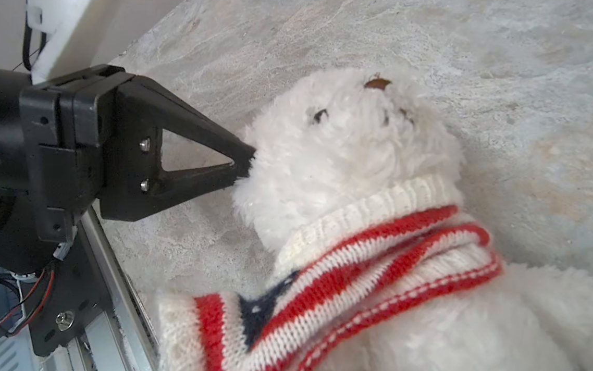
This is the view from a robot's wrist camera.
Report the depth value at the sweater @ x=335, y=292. 110 millimeters
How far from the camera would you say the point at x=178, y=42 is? 474 millimeters
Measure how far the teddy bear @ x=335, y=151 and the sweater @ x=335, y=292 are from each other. 66 millimeters
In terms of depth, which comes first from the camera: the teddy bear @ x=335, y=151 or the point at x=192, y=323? The point at x=192, y=323
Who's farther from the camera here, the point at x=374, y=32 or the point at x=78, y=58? The point at x=374, y=32
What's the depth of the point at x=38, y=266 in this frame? 302 millimeters
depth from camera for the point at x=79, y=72 173 millimeters
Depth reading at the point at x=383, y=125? 159 millimeters
